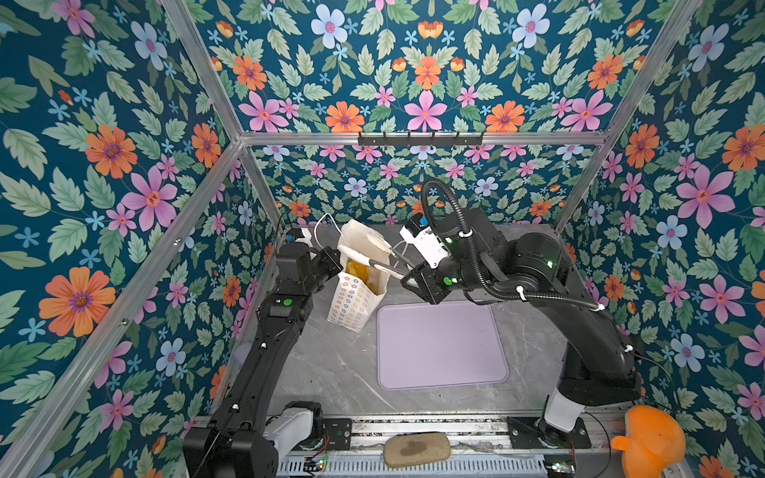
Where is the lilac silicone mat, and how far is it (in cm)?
(438, 343), 90.8 cm
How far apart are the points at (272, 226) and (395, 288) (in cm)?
60.7
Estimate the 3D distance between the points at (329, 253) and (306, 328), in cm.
40.0
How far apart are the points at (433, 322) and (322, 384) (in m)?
0.382
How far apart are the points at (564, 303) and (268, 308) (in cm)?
48.7
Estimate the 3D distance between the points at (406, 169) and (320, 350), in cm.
68.2
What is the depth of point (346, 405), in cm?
81.0
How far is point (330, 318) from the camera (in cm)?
90.4
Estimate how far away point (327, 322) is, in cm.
92.6
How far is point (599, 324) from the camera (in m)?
0.396
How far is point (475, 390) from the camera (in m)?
0.834
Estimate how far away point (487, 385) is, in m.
0.837
